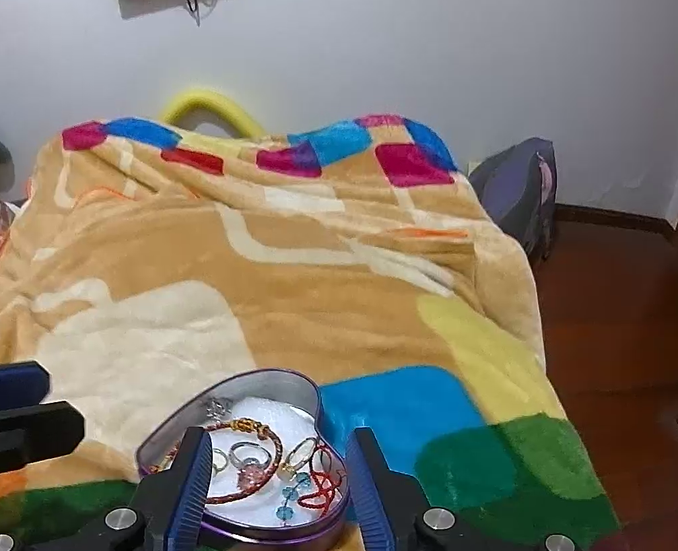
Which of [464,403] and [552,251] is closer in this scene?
[464,403]

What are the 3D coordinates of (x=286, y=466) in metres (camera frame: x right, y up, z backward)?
(-0.023, -0.088, -0.178)

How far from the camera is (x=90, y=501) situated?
6.70 inches

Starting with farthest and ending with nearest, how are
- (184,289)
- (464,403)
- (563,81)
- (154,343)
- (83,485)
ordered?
(563,81) > (184,289) > (154,343) > (464,403) > (83,485)

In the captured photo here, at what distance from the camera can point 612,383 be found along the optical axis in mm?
950

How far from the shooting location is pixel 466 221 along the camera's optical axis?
545 millimetres

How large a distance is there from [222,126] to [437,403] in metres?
1.35

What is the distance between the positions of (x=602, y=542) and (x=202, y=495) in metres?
0.22

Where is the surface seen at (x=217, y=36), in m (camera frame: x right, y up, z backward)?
(-0.359, 0.808, -1.172)

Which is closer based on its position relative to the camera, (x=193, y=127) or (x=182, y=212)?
(x=182, y=212)

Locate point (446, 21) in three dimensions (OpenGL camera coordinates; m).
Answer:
(0.381, 0.839, -1.152)

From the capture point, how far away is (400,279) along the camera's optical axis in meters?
0.35

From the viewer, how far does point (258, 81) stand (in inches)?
50.40

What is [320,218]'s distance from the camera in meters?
0.54

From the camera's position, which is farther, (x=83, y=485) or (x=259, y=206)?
(x=259, y=206)

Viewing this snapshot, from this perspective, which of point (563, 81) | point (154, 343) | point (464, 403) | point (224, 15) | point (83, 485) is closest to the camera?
point (83, 485)

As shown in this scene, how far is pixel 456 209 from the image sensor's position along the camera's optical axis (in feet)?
1.92

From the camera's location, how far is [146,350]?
27.4cm

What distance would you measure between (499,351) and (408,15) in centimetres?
125.3

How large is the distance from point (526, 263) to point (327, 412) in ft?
1.14

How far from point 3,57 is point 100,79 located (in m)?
0.48

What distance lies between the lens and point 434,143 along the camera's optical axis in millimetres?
682

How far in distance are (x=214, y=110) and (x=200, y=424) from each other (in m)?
1.33
